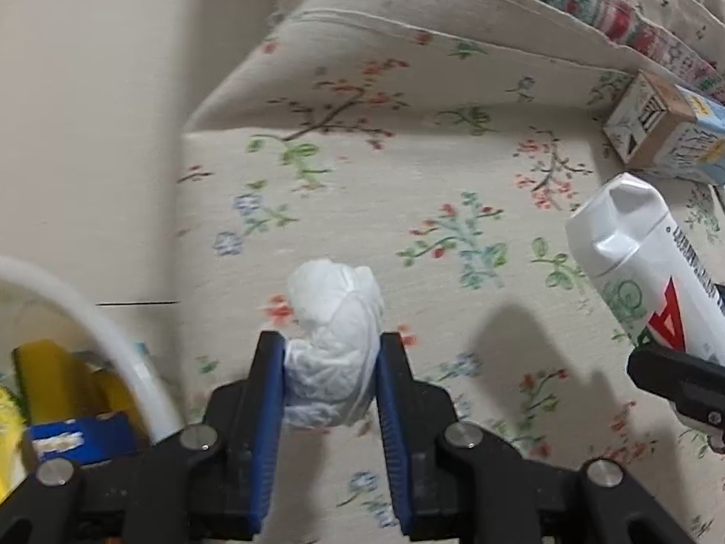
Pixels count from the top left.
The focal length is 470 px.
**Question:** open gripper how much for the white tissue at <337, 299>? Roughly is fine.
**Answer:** 22 mm

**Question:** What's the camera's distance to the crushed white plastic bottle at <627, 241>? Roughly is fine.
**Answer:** 131 mm

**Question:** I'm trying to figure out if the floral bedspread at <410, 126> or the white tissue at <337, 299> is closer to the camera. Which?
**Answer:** the white tissue

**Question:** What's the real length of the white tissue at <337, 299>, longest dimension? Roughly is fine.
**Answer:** 44 mm

